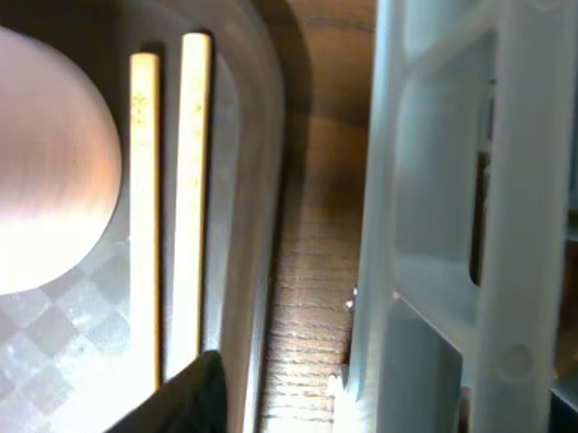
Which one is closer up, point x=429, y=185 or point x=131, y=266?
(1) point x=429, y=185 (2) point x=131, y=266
1
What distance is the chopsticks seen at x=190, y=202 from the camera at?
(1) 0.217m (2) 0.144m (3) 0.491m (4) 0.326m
2
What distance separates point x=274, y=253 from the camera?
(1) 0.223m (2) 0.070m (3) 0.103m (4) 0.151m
4
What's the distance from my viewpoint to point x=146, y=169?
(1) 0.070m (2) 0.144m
2
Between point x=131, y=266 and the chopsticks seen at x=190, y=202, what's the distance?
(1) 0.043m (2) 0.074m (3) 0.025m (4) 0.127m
3
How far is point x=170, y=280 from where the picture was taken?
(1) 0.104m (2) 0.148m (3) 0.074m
2
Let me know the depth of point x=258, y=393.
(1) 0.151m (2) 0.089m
1
